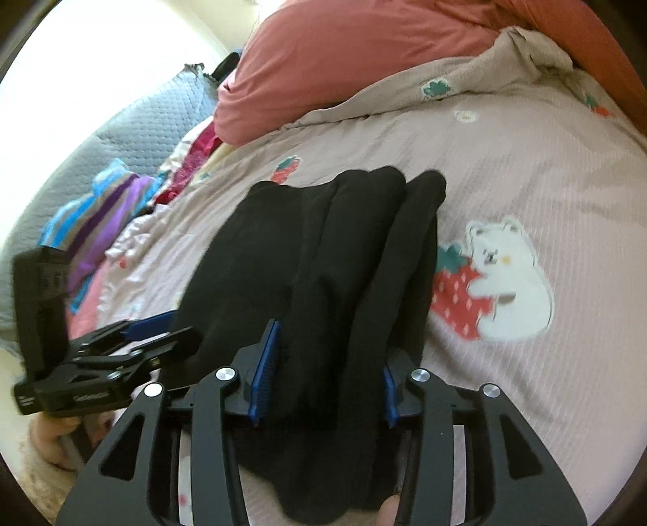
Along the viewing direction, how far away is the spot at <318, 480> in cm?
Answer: 7.9 cm.
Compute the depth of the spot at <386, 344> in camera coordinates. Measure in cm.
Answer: 9.8 cm.
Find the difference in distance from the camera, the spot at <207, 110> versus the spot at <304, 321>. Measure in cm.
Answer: 121.1 cm.
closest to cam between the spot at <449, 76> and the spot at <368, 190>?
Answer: The spot at <368, 190>.
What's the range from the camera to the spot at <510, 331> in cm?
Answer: 10.3 cm.
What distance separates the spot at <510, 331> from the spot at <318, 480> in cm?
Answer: 12.2 cm.
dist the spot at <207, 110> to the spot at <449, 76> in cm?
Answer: 167.0 cm.
